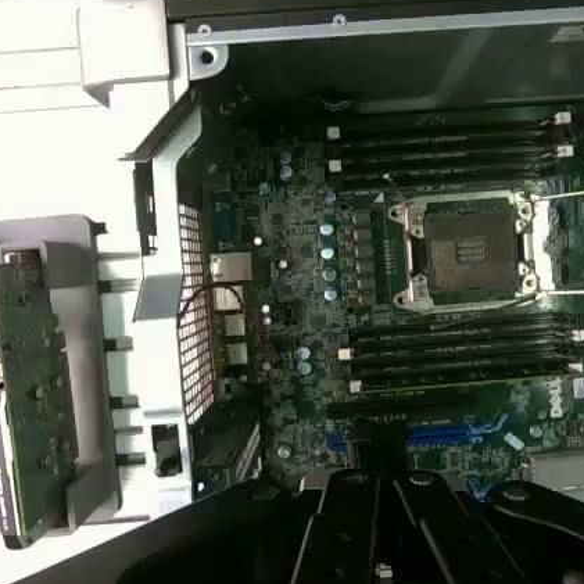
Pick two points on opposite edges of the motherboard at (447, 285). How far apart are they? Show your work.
True size ~ 23.3 cm
Edges: (440, 112), (455, 471)
Size in pixels = sqrt((455 - 440)**2 + (471 - 112)**2) = 359 px
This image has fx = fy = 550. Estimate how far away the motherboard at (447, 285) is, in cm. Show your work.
Depth = focal length * true size / size in pixels = 550 * 23.3 / 359 = 35.7 cm
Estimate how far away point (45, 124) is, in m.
0.37
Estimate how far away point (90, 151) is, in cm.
36.7
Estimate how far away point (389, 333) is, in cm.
35.2
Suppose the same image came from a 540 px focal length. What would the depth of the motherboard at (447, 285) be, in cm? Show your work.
Depth = focal length * true size / size in pixels = 540 * 23.3 / 359 = 35.0 cm
